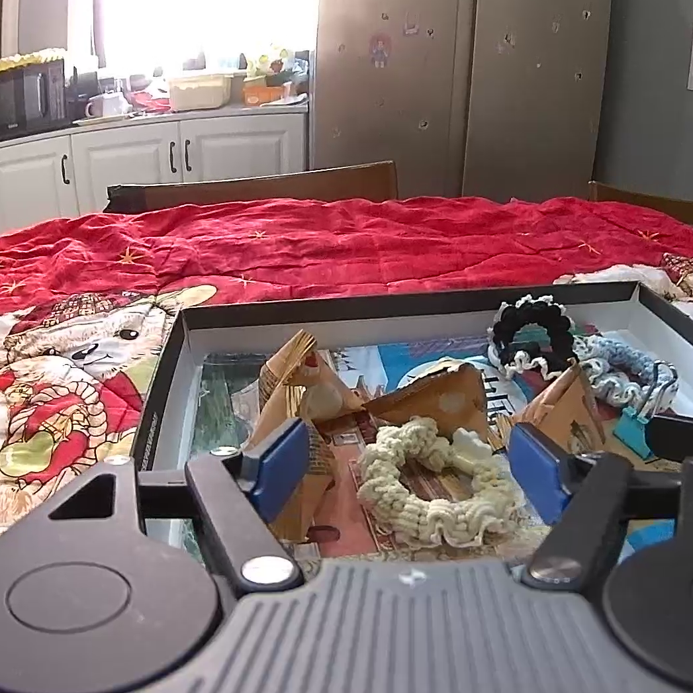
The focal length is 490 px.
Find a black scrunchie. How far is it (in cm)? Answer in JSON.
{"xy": [543, 314], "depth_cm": 29.4}
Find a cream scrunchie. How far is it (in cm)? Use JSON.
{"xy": [421, 523], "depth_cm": 17.5}
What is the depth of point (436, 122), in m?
1.36
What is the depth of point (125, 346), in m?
0.29
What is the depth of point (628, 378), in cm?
28.8
